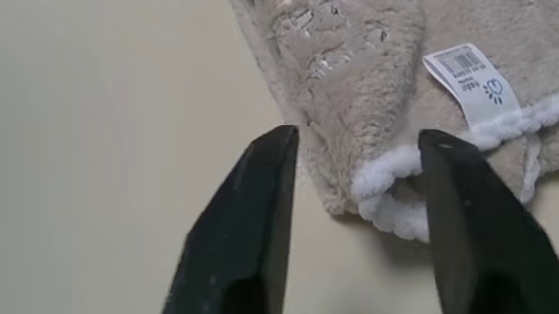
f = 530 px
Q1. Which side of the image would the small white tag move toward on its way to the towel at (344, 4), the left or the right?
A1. left

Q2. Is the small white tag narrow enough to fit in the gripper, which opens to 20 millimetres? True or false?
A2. false

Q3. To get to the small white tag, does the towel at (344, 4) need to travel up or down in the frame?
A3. down

